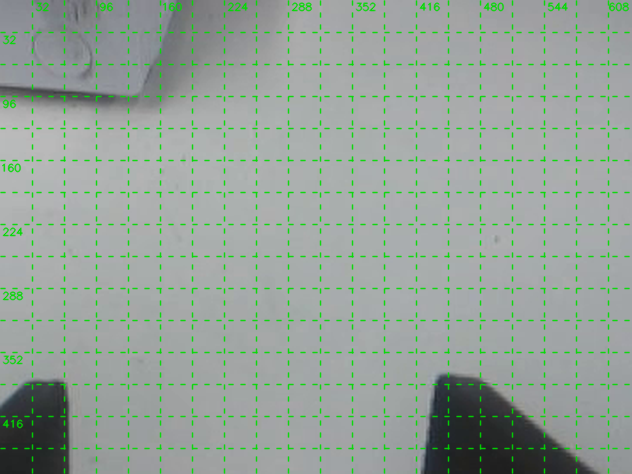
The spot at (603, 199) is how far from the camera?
Measured from the camera, the spot at (603, 199) is 15 inches away.

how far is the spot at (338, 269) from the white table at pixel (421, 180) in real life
The spot at (338, 269) lies at a distance from the white table at pixel (421, 180) of about 2 inches.

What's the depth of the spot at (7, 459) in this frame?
The distance between the lens and the spot at (7, 459) is 4 inches.

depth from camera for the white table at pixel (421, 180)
From the lens, the white table at pixel (421, 180) is about 15 inches away.

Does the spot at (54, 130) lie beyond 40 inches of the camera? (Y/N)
N

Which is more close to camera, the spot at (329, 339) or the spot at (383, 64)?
Between the spot at (329, 339) and the spot at (383, 64), the lens is nearest to the spot at (329, 339).

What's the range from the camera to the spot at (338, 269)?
Along the camera's viewing axis, the spot at (338, 269) is 14 inches out.

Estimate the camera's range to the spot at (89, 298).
The depth at the spot at (89, 298) is 13 inches.

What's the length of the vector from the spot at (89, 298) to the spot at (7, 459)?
The real-world distance between the spot at (89, 298) and the spot at (7, 459) is approximately 10 inches.

